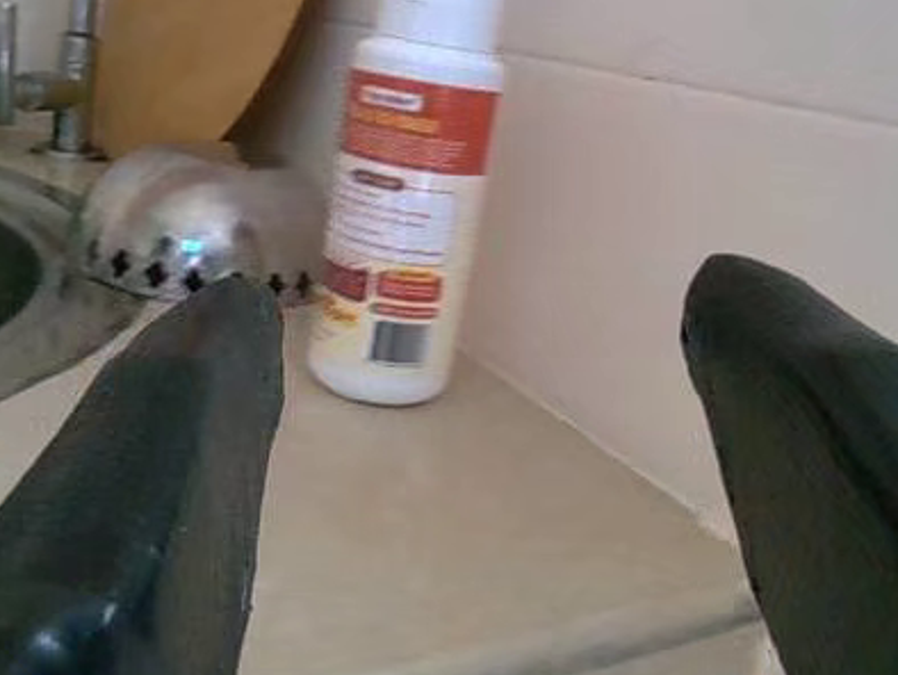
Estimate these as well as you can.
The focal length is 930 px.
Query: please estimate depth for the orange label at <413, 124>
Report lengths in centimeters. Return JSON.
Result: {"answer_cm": 28.8}
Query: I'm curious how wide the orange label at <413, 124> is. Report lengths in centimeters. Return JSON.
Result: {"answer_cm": 2.7}
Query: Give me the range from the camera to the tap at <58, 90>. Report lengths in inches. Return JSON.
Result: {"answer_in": 23.1}
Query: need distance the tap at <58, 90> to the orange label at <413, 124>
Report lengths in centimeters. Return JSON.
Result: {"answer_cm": 37.8}
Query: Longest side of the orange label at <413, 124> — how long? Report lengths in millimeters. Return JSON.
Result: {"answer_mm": 46}
